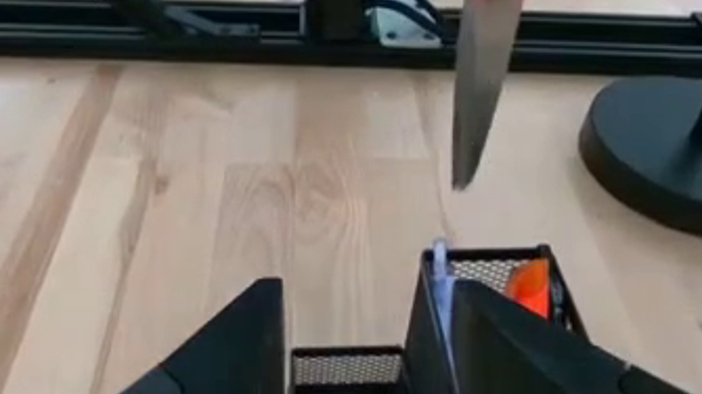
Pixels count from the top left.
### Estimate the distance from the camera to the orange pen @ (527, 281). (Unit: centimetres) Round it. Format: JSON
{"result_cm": 27}

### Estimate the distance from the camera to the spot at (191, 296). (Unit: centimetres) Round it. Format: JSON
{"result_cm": 37}

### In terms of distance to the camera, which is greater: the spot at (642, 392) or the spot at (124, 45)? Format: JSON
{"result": "spot at (124, 45)"}

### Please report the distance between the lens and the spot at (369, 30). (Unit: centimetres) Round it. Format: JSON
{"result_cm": 56}

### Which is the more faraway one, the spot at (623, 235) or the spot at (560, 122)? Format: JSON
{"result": "spot at (560, 122)"}

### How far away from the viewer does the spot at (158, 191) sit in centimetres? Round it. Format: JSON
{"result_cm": 43}

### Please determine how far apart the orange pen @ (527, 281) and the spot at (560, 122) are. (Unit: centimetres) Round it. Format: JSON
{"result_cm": 28}

